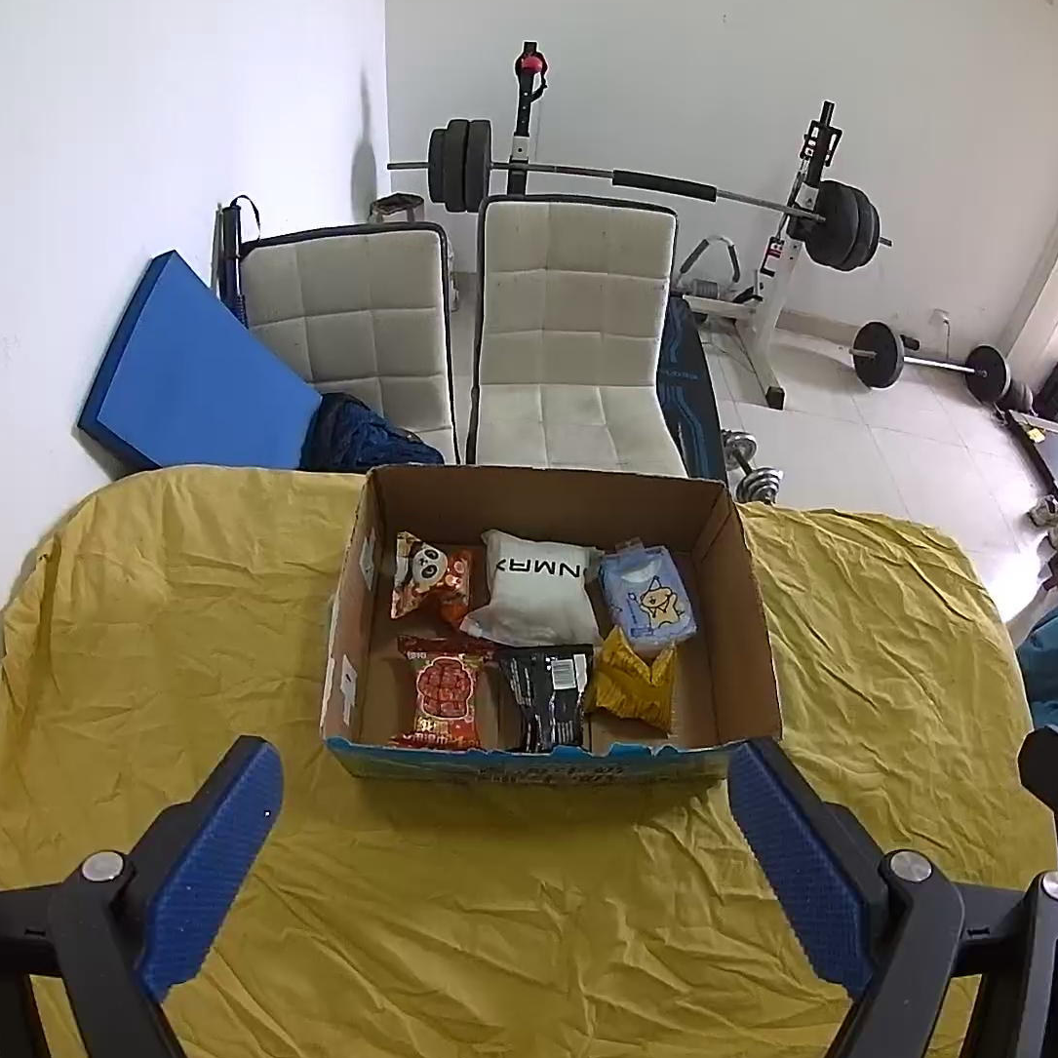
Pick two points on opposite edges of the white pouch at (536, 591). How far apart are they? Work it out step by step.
Real size ~ 9.5 cm
Edge pixels: (527, 646), (546, 542)
Apparent size = sqrt((546 - 527)**2 + (646 - 542)**2) = 106 px
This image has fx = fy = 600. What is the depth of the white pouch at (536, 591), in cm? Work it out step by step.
Depth = focal length * real size / apparent size = 600 * 9.5 / 106 = 53.8 cm
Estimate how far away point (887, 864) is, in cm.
7.0
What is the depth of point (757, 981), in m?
0.378
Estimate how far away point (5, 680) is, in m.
0.437
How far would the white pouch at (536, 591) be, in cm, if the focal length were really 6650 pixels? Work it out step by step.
Depth = focal length * real size / apparent size = 6650 * 9.5 / 106 = 596.0 cm
